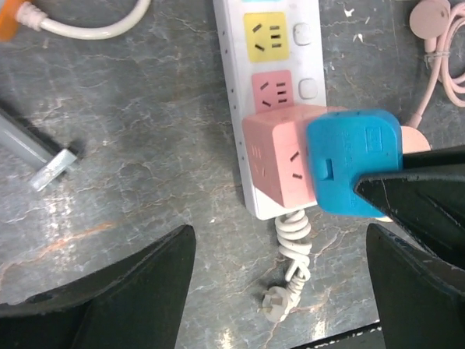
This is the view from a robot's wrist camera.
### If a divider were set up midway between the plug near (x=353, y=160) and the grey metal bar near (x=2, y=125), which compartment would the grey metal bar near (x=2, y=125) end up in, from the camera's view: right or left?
Left.

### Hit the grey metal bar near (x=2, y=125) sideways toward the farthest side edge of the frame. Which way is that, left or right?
Right.

